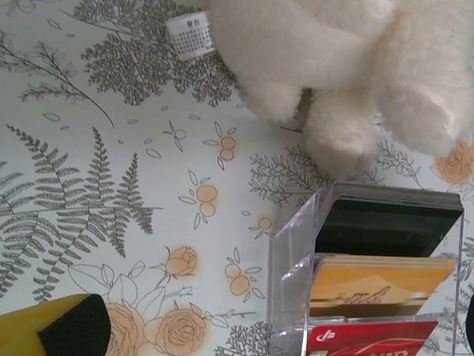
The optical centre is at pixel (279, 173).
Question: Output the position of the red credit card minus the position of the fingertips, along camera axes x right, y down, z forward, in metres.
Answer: [0.034, 0.068, 0.120]

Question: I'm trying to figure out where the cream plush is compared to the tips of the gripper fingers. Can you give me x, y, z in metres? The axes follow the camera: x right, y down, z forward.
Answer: [0.036, -0.100, 0.071]

